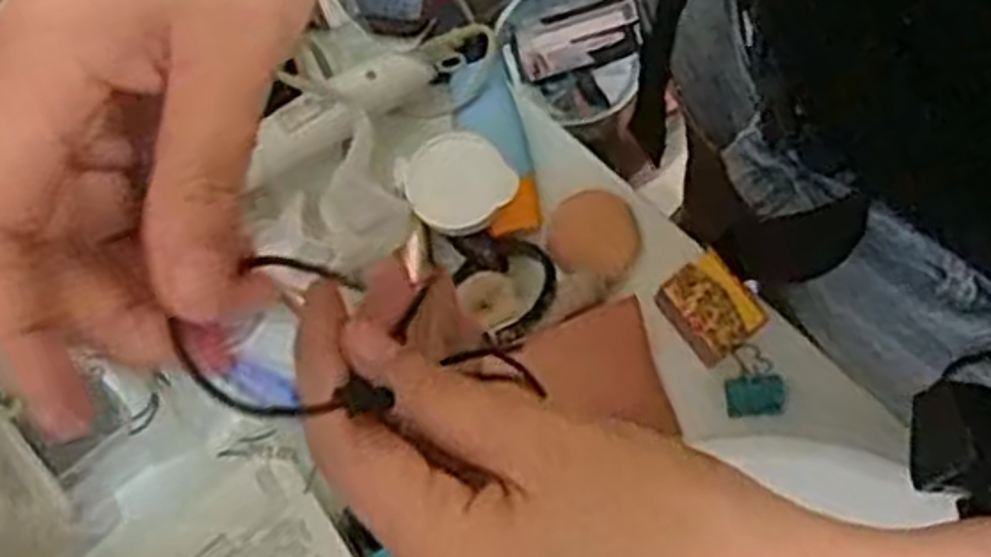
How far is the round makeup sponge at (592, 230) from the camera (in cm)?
66.1
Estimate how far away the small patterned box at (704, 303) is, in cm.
62.5
